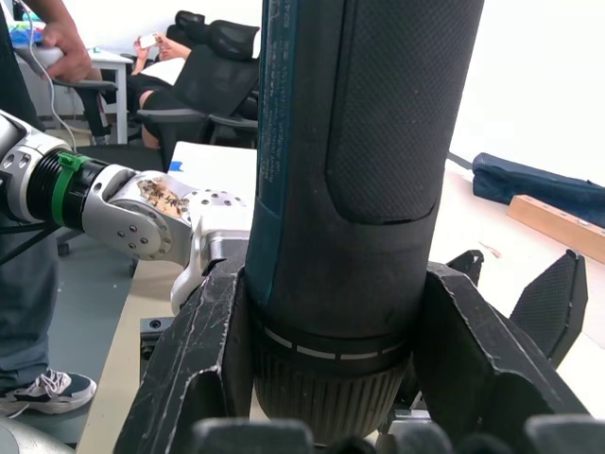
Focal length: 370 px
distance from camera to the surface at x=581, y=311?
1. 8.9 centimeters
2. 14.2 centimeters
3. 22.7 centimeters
2
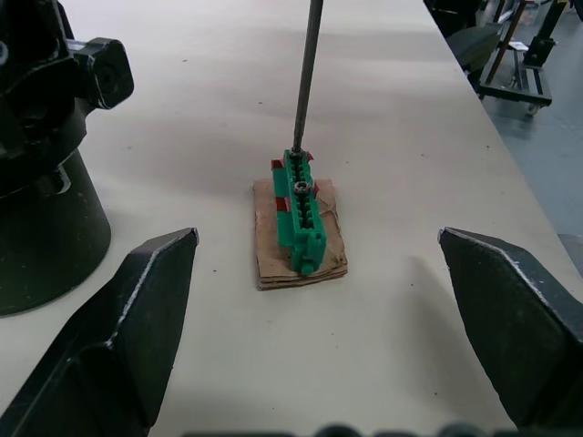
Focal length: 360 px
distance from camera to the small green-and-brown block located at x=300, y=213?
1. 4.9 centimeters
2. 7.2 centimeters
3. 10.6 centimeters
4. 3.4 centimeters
3
